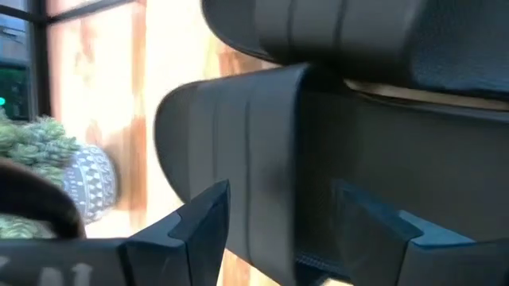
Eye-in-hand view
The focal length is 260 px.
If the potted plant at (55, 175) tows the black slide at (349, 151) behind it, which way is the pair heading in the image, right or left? left
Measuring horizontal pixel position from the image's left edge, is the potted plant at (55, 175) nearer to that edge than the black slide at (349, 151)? yes
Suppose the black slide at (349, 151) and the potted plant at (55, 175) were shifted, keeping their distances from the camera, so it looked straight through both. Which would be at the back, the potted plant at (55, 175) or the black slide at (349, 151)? the potted plant
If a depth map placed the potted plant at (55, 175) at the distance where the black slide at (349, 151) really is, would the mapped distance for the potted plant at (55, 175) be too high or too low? too low
